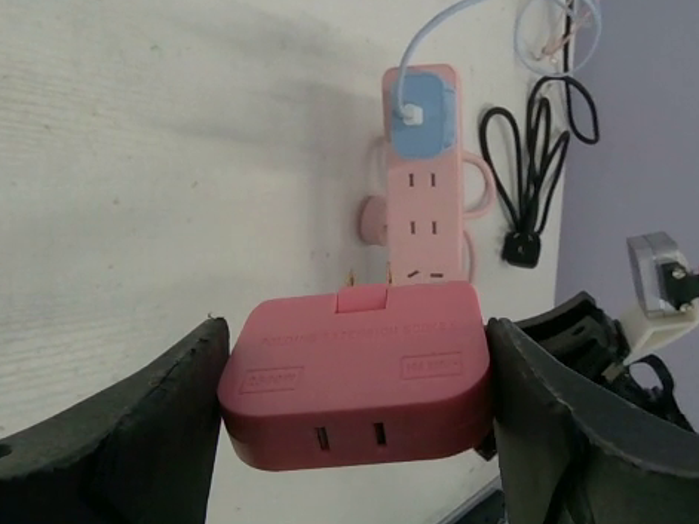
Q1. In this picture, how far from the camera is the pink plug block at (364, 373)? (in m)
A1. In this image, the depth of the pink plug block at (364, 373) is roughly 0.125 m.

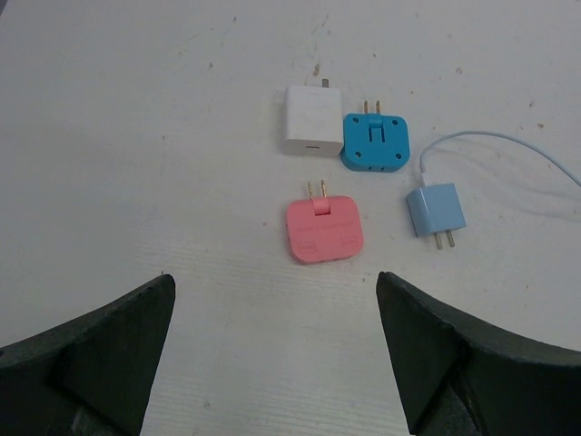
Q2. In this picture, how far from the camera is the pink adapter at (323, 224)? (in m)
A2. In this image, the depth of the pink adapter at (323, 224) is roughly 0.308 m.

